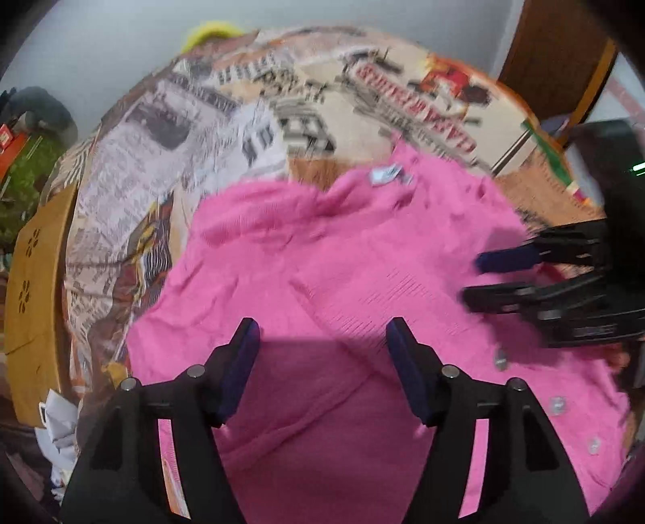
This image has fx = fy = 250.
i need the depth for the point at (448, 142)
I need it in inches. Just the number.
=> 11.6
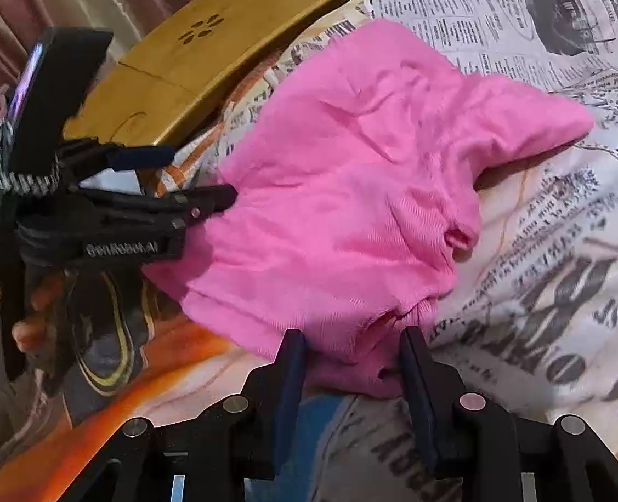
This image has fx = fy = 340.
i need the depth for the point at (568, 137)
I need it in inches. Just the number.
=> 5.2
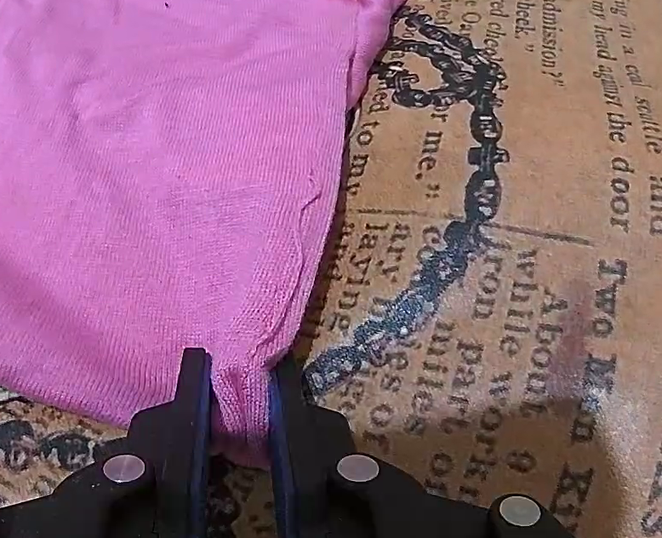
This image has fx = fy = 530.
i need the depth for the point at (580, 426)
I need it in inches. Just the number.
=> 4.2
